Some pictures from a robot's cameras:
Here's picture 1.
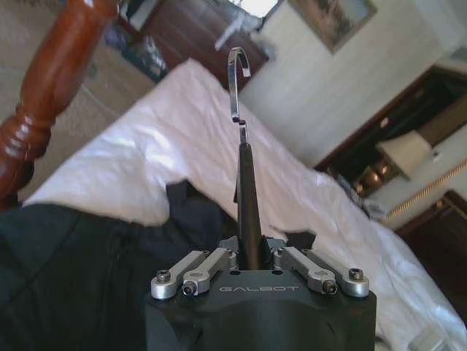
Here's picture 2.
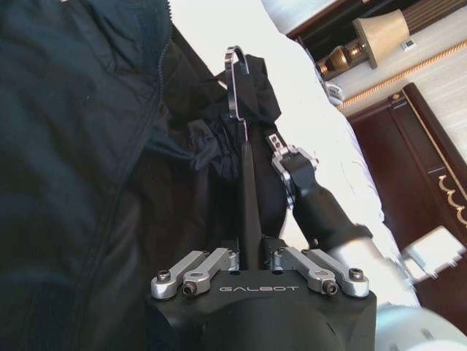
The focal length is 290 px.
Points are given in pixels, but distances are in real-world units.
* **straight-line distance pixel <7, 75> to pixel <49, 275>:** 0.16 m
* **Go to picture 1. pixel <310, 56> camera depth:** 3.43 m
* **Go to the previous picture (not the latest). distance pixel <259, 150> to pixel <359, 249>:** 0.65 m
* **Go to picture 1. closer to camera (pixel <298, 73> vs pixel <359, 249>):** pixel <359, 249>
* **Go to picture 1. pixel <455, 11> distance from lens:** 3.12 m
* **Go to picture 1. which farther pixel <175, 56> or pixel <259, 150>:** pixel <175, 56>
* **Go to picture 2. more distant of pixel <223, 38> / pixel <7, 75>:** pixel <223, 38>
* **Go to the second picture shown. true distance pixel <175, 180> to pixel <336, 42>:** 3.75 m
